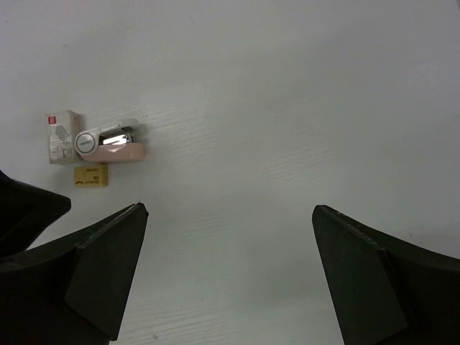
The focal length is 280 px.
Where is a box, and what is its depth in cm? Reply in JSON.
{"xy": [65, 122], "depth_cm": 30.1}
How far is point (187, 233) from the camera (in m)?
0.289
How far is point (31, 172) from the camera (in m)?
0.317
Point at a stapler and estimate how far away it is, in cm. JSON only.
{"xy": [109, 143], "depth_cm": 28.6}
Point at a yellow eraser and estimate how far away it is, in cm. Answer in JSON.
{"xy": [95, 175], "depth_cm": 29.6}
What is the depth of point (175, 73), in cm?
30.3
